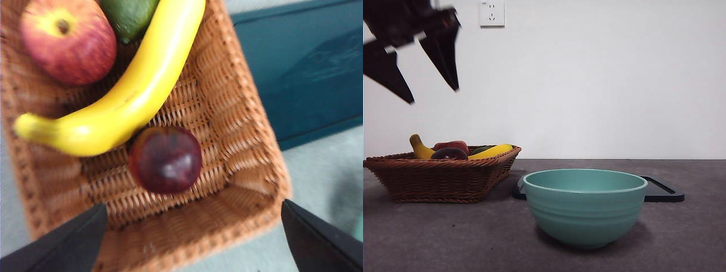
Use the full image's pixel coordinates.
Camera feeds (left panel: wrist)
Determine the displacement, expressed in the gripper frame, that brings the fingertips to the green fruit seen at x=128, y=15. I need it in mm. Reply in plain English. To get to the green fruit seen at x=128, y=15: 58 mm left, 92 mm up and 154 mm forward.
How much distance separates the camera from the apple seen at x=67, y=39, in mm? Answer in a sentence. I'd say 201 mm.
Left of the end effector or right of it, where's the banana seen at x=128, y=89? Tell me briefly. The banana seen at x=128, y=89? left.
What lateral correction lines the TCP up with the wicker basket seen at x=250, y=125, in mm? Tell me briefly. From here, 47 mm right.
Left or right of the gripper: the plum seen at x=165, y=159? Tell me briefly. Looks like left.
